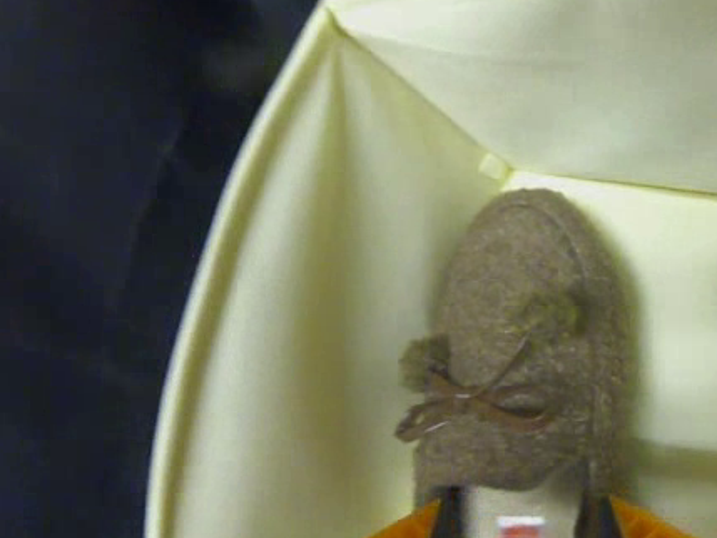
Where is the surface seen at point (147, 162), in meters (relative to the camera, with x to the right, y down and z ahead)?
(-0.344, -0.187, 0.813)

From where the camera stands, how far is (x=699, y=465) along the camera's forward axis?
0.614 ft

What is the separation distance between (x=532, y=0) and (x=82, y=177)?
77.1cm

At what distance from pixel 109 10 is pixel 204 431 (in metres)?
0.82

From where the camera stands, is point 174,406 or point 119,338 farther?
point 119,338

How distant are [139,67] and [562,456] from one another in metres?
0.86

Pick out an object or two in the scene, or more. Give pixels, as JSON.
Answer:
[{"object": "open cream storage box", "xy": [704, 49]}]

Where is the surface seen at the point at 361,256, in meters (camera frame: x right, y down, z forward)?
(0.001, -0.005, 0.203)

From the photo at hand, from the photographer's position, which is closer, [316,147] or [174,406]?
[174,406]

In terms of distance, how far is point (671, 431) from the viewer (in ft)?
0.65

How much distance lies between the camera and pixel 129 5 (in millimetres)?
719

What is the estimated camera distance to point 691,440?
192 millimetres

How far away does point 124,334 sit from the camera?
2.669ft

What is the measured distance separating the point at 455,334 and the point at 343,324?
43mm

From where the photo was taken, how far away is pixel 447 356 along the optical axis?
0.667 feet

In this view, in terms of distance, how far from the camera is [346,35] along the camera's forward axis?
0.561 ft

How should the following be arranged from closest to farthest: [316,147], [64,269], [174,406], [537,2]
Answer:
[537,2] → [174,406] → [316,147] → [64,269]

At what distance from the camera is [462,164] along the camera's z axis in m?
0.23
